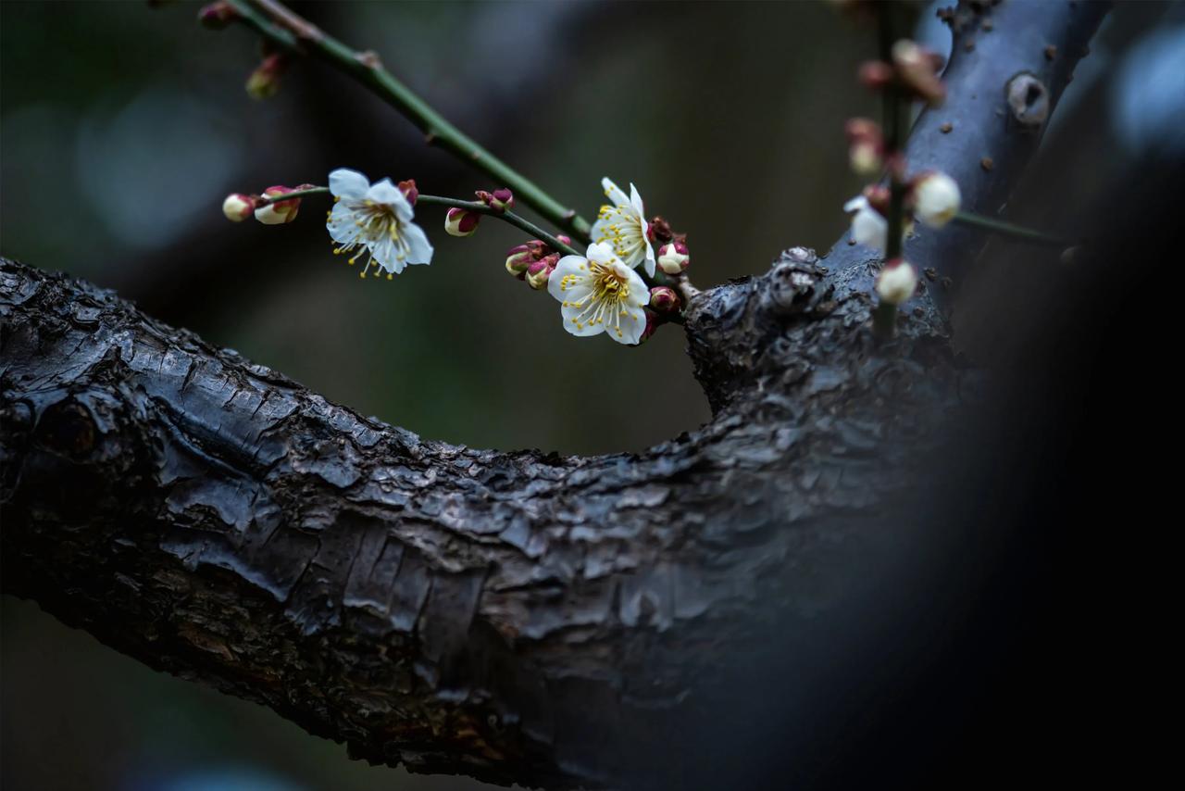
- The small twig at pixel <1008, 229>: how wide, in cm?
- 0.2 cm
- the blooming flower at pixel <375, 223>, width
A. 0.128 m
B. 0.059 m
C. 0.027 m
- C. 0.027 m
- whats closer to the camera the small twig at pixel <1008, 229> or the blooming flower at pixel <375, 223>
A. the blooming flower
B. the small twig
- B. the small twig
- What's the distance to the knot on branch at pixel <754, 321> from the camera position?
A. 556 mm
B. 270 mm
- B. 270 mm
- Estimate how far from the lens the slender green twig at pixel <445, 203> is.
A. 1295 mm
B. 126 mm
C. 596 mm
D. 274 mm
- D. 274 mm
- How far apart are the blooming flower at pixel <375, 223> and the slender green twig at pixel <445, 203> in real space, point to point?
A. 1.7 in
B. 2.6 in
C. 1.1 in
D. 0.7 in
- D. 0.7 in
